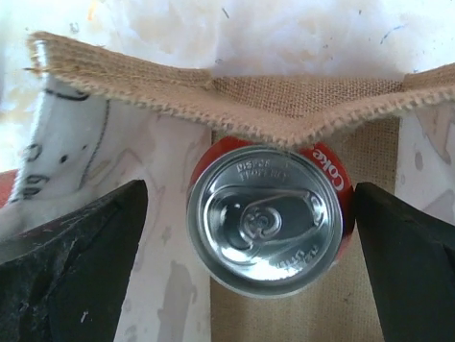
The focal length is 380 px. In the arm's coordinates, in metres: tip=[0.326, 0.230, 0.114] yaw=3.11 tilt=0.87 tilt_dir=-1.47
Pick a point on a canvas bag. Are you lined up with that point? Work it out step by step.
Canvas bag: pixel (325, 326)
Going straight down, the gripper lands at: (251, 192)
Offset right in the picture ≈ 0.033 m
Offset up in the picture ≈ -0.102 m
Picture right, in the arm's axes = (cos(yaw), sin(yaw)) = (cos(3.11), sin(3.11)) = (-1.000, 0.032)
Picture up, in the arm's axes = (-sin(yaw), cos(yaw)) = (-0.032, -1.000)
Move = offset right × picture right + offset up × picture up = 0.033 × (-1.000, 0.032) + (-0.102) × (-0.032, -1.000) = (-0.030, 0.103) m
Target = tip + move = (0.326, 0.230) + (-0.030, 0.103) = (0.296, 0.333) m
Distance to move = √((-0.030)² + 0.103²) = 0.107 m
Lined up (within 0.02 m)? 0.107 ≥ 0.02, so no
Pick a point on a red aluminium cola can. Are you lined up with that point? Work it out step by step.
Red aluminium cola can: pixel (271, 220)
Going straight down, the gripper lands at: (251, 192)
Offset right in the picture ≈ 0.010 m
Offset up in the picture ≈ -0.007 m
Picture right, in the arm's axes = (cos(yaw), sin(yaw)) = (cos(3.11), sin(3.11)) = (-1.000, 0.032)
Picture up, in the arm's axes = (-sin(yaw), cos(yaw)) = (-0.032, -1.000)
Move = offset right × picture right + offset up × picture up = 0.010 × (-1.000, 0.032) + (-0.007) × (-0.032, -1.000) = (-0.010, 0.007) m
Target = tip + move = (0.326, 0.230) + (-0.010, 0.007) = (0.316, 0.237) m
Distance to move = √((-0.010)² + 0.007²) = 0.012 m
Lined up (within 0.02 m)? 0.012 < 0.02, so yes
